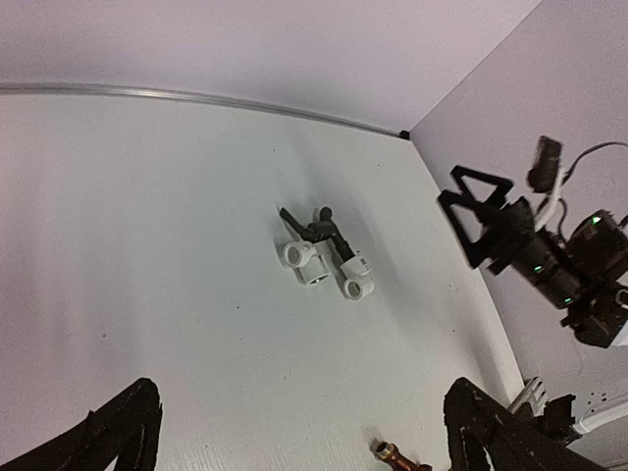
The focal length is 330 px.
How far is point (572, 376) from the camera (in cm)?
53.5
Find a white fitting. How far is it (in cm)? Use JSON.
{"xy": [358, 285], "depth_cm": 47.8}
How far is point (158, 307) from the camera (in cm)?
33.8
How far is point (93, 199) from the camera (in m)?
0.36
